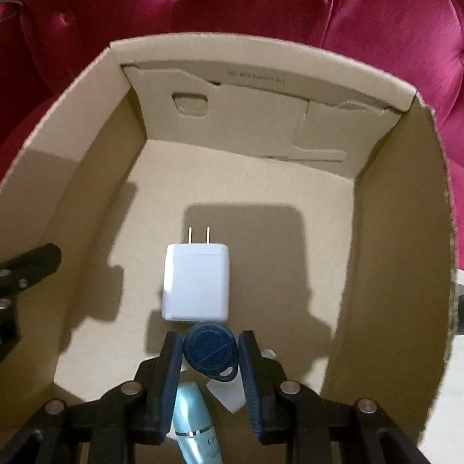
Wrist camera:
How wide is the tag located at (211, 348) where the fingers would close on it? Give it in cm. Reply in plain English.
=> The tag located at (211, 348) measures 2.5 centimetres across.
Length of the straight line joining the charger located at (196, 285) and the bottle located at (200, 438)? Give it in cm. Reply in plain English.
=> Between the charger located at (196, 285) and the bottle located at (200, 438), the distance is 9.9 centimetres.
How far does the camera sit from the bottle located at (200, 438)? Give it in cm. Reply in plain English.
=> In this image, the depth of the bottle located at (200, 438) is roughly 13.8 centimetres.
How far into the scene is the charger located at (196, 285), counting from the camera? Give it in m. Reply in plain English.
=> The charger located at (196, 285) sits 0.162 metres from the camera.
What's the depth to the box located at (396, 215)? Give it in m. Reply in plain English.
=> The box located at (396, 215) is at a depth of 0.123 metres.
